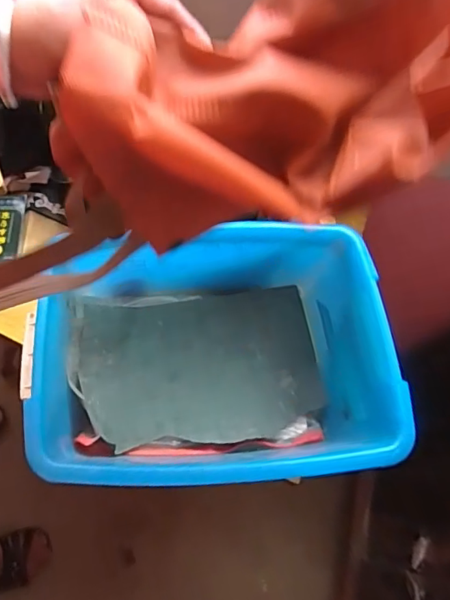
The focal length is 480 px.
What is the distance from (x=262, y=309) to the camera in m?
0.596

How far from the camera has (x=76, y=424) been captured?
1.656 ft

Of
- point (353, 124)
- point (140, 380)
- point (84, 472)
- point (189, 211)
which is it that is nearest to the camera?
point (353, 124)

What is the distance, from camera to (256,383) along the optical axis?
0.580 metres

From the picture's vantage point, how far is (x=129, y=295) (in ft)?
1.915

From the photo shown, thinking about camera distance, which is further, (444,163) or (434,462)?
(434,462)

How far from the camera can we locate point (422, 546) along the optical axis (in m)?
0.920

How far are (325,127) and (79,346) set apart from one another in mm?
360

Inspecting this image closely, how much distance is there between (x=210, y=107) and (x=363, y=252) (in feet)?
0.859

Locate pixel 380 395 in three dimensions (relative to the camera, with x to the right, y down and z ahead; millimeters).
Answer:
(129, 74, 461)

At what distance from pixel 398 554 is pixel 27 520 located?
79.4cm

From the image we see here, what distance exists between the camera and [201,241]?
0.490 metres

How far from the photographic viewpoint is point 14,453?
3.908 ft

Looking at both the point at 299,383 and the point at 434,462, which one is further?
the point at 434,462

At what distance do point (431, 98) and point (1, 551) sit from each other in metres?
1.238

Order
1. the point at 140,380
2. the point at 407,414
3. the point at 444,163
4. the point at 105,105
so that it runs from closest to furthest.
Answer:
the point at 105,105 → the point at 407,414 → the point at 140,380 → the point at 444,163

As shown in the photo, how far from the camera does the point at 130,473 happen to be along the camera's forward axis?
0.398 m

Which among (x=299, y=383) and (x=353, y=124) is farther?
(x=299, y=383)

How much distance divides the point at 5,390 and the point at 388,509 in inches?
34.49

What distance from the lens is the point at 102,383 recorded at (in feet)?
1.726

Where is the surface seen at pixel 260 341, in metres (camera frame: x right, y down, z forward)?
(0.037, 0.041, 0.592)

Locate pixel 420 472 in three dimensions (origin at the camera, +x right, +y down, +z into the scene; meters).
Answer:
(0.335, 0.286, 0.984)

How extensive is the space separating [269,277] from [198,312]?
0.094 metres
